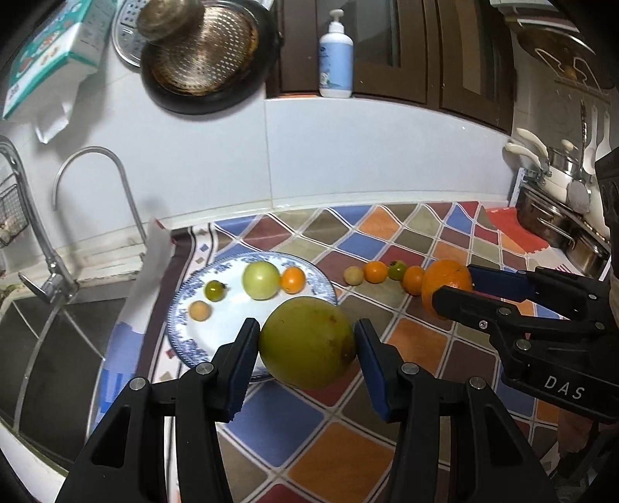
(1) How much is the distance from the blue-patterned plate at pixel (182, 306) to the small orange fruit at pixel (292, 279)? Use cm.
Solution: 15.5 cm
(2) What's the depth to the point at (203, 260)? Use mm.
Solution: 387 mm
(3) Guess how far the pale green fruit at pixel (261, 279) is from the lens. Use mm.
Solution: 284 mm
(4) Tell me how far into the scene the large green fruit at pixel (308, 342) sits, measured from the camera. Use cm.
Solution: 9.8 cm
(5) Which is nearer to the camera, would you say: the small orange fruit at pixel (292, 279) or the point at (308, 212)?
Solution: The small orange fruit at pixel (292, 279)
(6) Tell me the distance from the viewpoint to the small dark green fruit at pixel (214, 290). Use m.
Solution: 0.295 m
